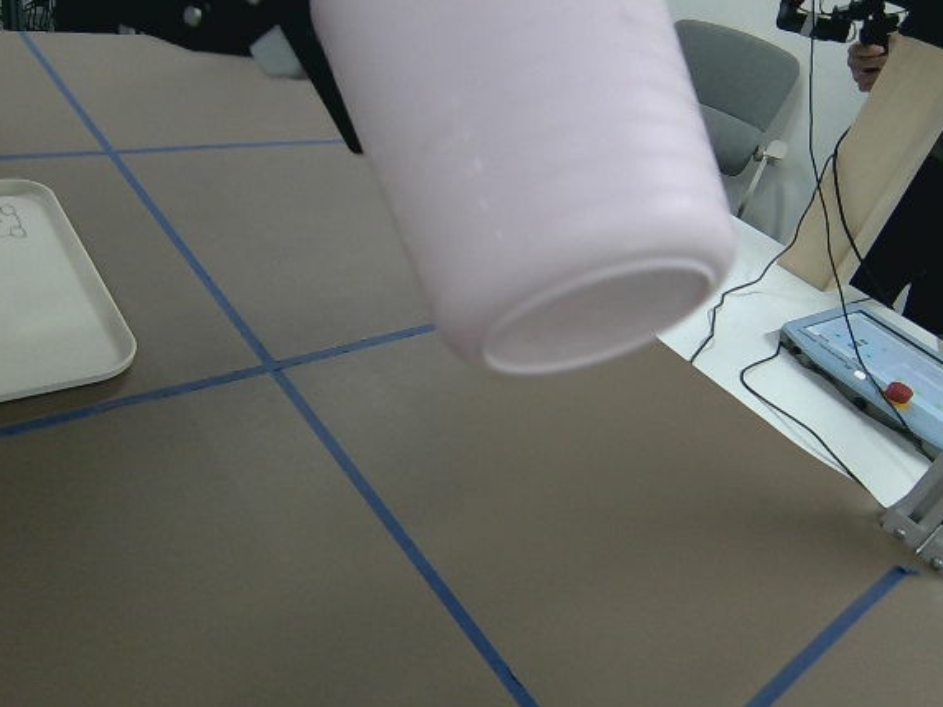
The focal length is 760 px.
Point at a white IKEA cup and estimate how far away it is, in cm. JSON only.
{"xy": [501, 50], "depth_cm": 15.6}
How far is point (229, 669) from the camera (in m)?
0.41
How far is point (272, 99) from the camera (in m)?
1.11
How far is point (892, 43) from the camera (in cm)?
113.3
